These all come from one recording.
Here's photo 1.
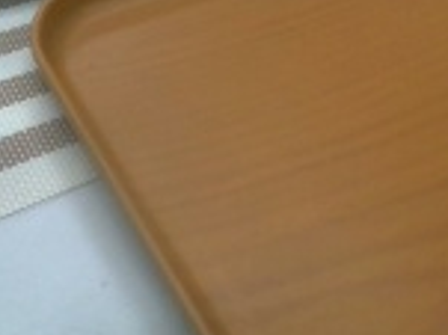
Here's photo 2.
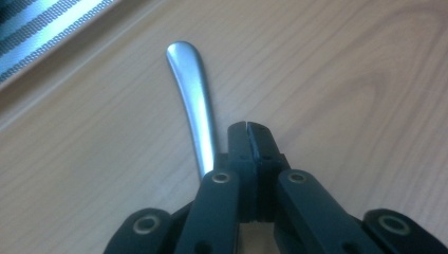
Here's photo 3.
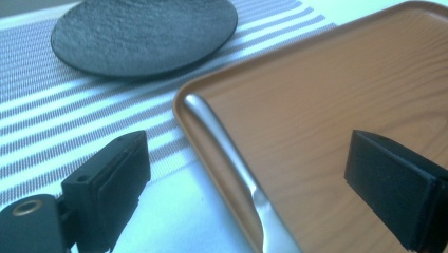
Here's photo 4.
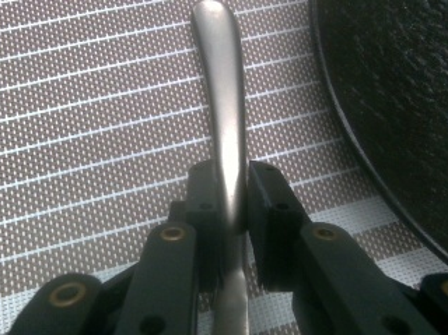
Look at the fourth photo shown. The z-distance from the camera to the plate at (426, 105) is 11 cm.
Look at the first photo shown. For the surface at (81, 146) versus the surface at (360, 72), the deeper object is the surface at (360, 72).
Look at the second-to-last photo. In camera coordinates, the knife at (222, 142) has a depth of 18 cm.
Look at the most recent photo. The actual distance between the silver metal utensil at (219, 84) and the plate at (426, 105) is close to 7 cm.
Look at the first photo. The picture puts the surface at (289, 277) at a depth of 17 cm.
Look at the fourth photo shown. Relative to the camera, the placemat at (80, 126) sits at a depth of 11 cm.
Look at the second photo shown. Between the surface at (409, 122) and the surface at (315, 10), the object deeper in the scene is the surface at (315, 10).
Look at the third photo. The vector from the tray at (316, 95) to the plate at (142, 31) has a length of 21 cm.
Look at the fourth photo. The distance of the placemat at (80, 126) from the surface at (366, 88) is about 10 cm.
